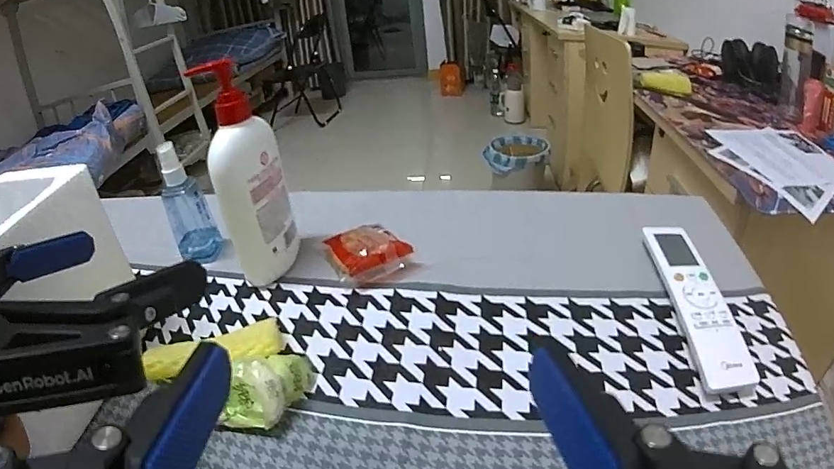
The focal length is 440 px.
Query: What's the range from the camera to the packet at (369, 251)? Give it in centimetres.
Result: 36.9
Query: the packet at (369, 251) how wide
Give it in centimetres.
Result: 7.1
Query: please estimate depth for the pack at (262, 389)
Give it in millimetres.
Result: 249
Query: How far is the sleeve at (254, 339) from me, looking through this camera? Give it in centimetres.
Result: 28.4
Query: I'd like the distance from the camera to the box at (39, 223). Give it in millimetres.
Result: 225
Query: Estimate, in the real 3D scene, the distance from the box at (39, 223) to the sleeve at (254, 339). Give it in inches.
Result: 6.8
